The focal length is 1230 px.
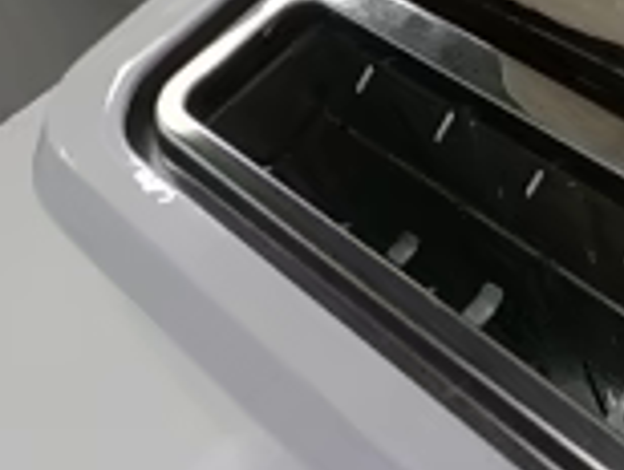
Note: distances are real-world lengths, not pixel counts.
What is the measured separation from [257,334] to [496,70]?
0.069 meters

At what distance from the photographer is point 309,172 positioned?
0.881 ft

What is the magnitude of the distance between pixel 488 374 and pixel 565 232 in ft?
0.145

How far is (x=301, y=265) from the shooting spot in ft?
0.724

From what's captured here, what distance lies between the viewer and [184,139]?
0.245 metres

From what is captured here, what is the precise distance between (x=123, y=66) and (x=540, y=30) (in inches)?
3.46

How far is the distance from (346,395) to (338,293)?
0.020 m

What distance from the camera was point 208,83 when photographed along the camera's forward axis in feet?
0.837

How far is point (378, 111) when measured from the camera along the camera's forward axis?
26.1 cm

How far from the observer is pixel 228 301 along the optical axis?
220mm

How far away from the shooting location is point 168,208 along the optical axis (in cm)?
23.8

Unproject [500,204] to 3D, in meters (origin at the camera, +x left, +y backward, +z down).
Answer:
(-0.037, -0.240, -0.006)

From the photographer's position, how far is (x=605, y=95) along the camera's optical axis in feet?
0.743

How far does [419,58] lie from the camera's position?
24.2 centimetres

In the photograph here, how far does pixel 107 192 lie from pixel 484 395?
90mm

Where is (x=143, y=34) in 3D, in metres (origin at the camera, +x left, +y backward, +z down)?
(0.036, -0.265, -0.043)

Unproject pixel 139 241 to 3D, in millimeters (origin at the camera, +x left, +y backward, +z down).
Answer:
(32, -236, 1)
